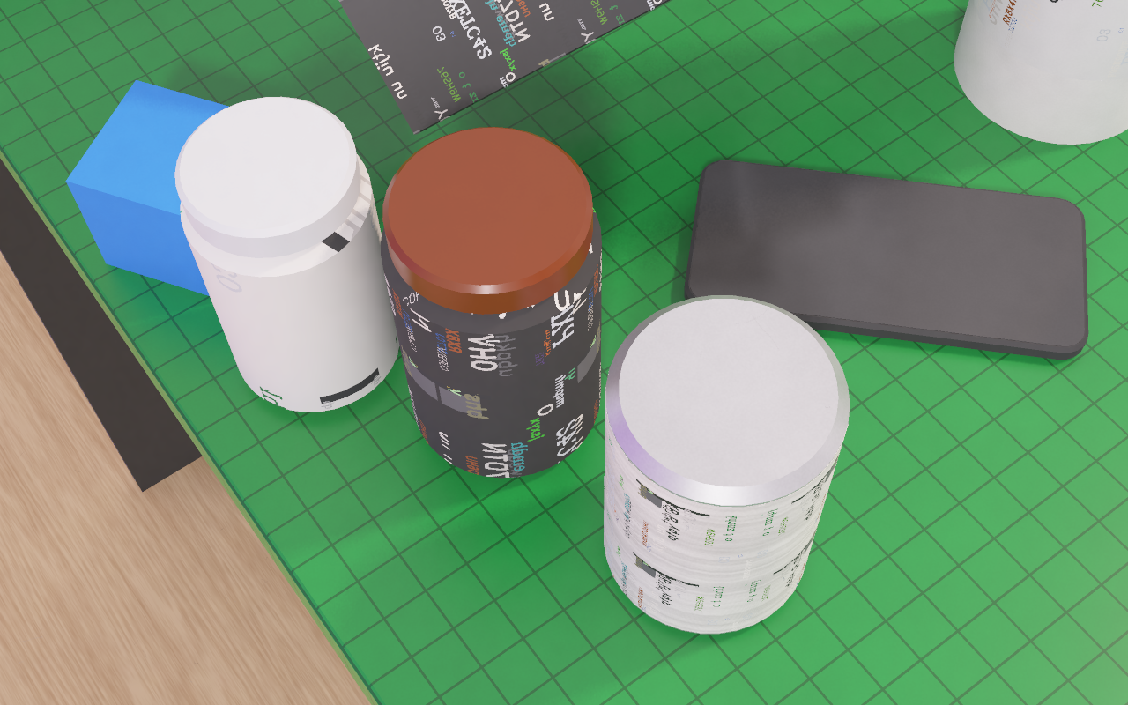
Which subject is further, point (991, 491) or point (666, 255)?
point (666, 255)

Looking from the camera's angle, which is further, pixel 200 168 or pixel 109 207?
pixel 109 207

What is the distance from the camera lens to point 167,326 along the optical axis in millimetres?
587

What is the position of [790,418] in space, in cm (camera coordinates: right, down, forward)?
(6.8, 2.0, 43.4)

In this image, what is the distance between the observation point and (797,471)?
425 mm

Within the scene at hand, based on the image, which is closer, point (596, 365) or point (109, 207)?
point (596, 365)

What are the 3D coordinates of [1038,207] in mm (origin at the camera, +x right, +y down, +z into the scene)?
(195, -60, 601)

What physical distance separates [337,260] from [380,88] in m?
0.185

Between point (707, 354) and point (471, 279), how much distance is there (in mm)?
76

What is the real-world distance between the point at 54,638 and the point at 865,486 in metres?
1.079

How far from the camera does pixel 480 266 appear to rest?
447mm

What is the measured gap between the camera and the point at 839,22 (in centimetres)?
66.9

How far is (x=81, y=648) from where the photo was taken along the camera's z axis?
140.3 centimetres

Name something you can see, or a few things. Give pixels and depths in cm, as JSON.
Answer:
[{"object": "phone", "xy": [894, 257], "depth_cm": 58.9}, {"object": "jar", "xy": [289, 251], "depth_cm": 47.6}]

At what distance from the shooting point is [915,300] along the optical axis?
1.895 ft

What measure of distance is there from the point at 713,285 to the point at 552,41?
11.5 cm

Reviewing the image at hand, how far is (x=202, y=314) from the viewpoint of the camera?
0.590m

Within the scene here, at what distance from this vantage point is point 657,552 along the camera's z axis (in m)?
0.466
